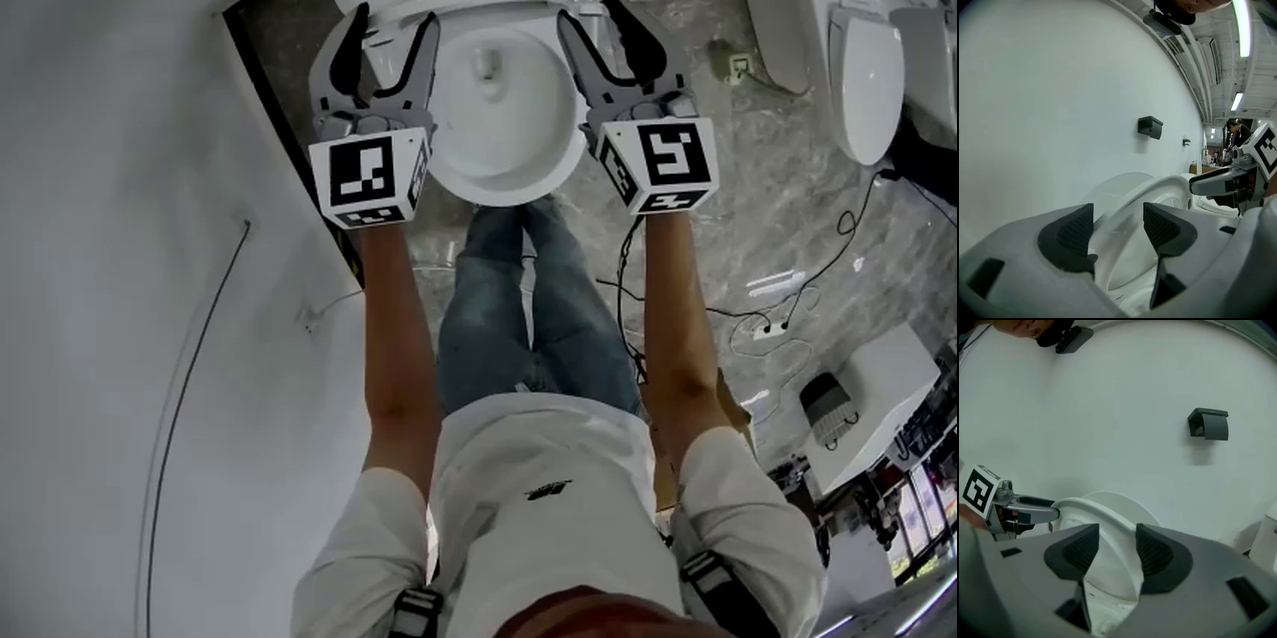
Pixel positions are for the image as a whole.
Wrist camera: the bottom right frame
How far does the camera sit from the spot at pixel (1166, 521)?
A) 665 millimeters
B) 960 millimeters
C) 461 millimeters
C) 461 millimeters
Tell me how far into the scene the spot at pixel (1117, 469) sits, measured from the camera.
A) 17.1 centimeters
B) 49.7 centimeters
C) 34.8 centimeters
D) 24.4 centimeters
B) 49.7 centimeters
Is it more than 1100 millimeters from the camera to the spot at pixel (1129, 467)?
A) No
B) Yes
A) No
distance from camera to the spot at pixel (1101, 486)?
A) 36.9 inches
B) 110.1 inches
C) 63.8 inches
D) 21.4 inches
D) 21.4 inches
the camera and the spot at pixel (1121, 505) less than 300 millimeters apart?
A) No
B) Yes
B) Yes
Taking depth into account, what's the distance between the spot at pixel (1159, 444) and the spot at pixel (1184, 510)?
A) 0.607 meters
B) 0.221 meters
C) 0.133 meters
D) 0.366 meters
D) 0.366 meters
